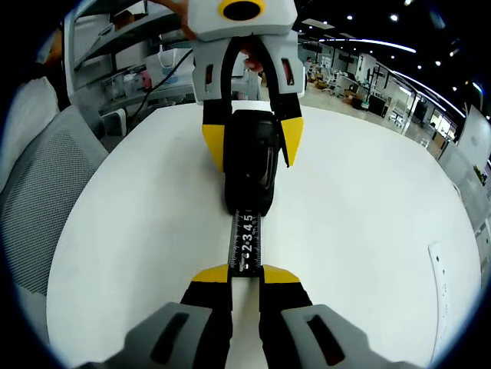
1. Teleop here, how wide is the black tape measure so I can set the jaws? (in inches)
~1.0 inches
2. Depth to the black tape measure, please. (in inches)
~4.7 inches
